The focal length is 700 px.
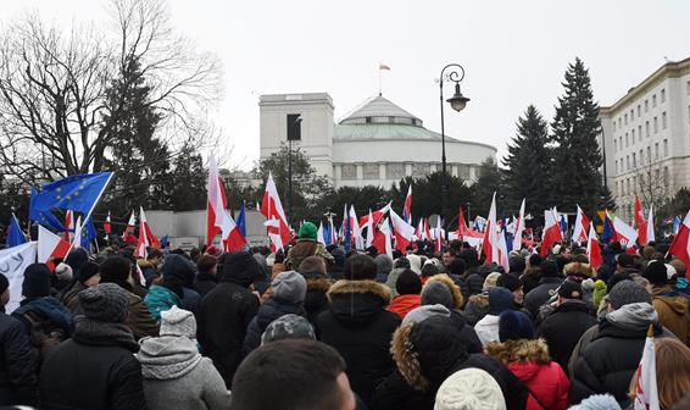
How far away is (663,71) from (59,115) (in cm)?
6145

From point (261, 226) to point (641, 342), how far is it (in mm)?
24707

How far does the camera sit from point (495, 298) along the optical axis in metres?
5.72

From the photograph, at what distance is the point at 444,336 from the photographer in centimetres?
370

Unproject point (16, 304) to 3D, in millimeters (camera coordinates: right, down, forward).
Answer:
(-3137, 957, 6870)

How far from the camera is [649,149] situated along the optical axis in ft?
252

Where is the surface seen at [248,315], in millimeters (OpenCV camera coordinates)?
(-830, 951, 6033)

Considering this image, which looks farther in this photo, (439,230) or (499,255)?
(439,230)

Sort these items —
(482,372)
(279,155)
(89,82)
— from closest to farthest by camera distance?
(482,372) < (89,82) < (279,155)

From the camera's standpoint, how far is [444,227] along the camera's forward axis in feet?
76.6

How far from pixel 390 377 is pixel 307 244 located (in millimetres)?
3313

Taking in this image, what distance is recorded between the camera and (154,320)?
5.78m

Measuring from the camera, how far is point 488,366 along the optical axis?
356 centimetres

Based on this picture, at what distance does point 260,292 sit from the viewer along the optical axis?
8.18 meters

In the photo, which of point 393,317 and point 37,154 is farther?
point 37,154

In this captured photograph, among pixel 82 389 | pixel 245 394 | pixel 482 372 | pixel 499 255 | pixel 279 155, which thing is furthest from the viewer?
pixel 279 155

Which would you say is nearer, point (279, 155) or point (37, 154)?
point (37, 154)

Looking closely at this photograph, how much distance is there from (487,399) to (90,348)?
2.27 meters

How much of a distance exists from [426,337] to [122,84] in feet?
101

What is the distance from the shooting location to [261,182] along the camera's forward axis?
62.6 meters

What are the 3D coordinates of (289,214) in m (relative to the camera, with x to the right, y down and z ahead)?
(-3.66, 0.63, 46.77)

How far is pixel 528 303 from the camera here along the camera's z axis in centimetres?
694

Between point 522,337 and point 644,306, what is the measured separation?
0.75 metres
